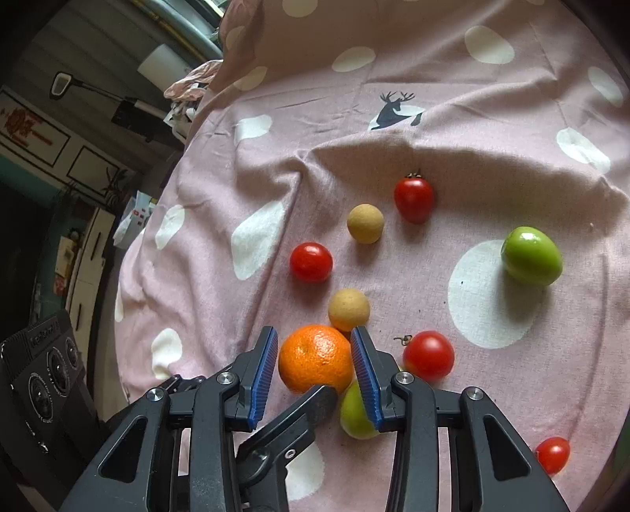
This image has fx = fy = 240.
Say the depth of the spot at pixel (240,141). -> Approximately 256 mm
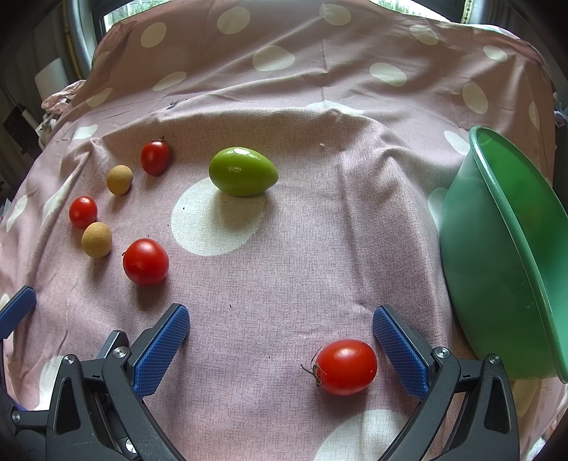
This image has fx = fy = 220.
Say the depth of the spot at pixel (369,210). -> Approximately 121 mm
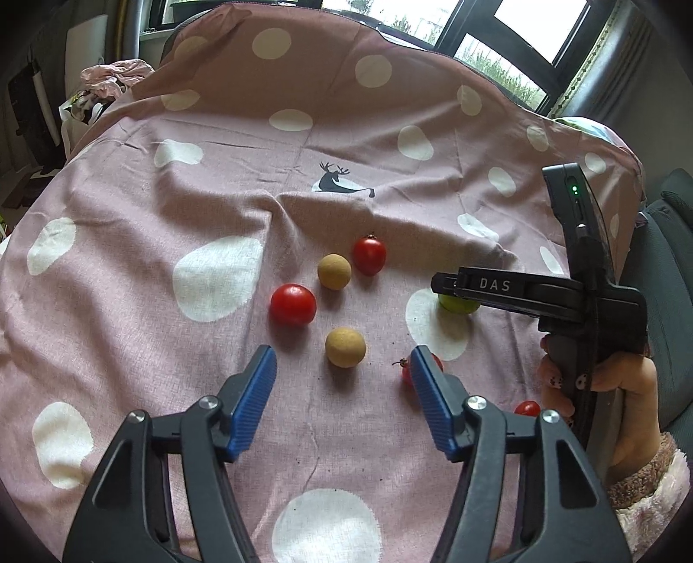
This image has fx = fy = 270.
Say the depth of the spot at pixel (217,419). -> Approximately 66 mm
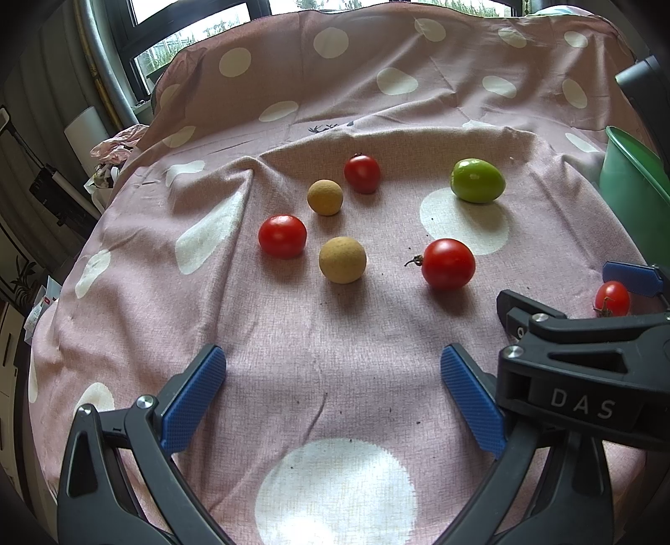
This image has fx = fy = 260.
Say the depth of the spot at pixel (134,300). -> Approximately 147 mm
